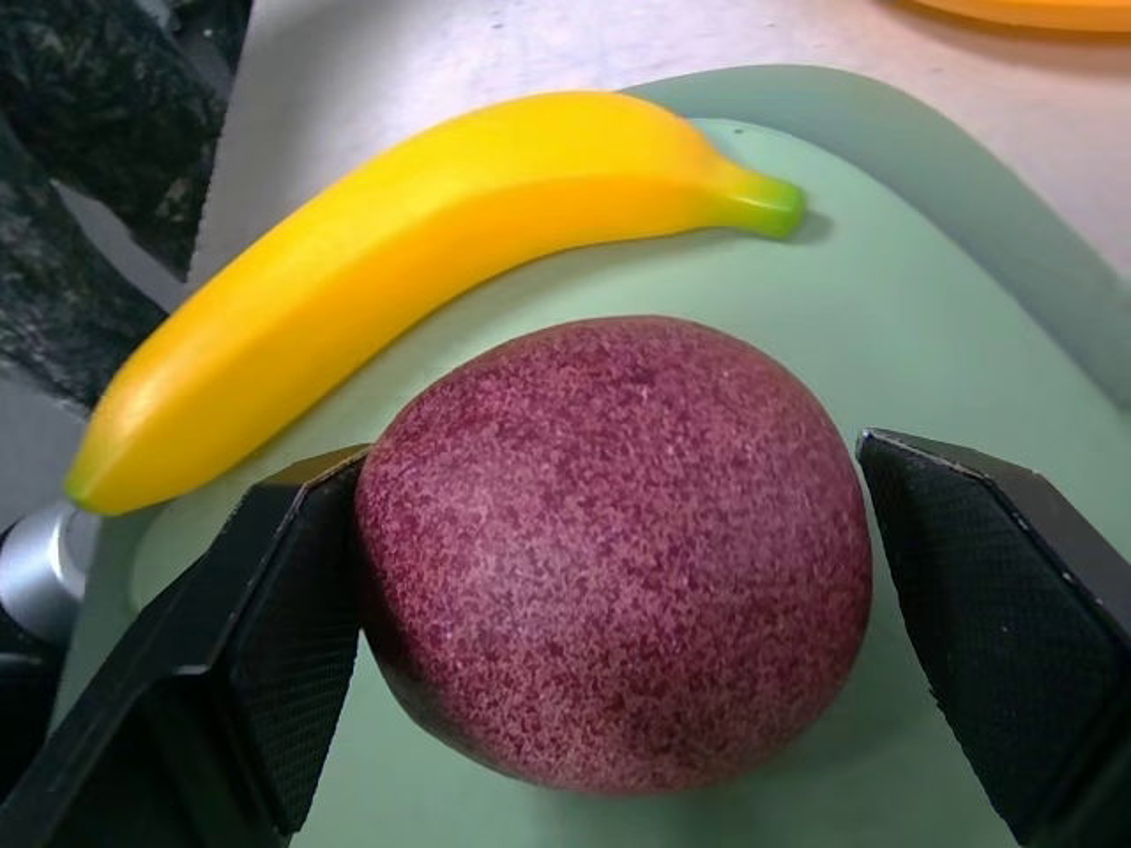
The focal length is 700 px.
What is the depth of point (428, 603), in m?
0.072
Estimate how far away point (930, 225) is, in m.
0.138
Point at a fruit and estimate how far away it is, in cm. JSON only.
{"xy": [610, 550], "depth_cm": 6.6}
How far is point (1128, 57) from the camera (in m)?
0.154
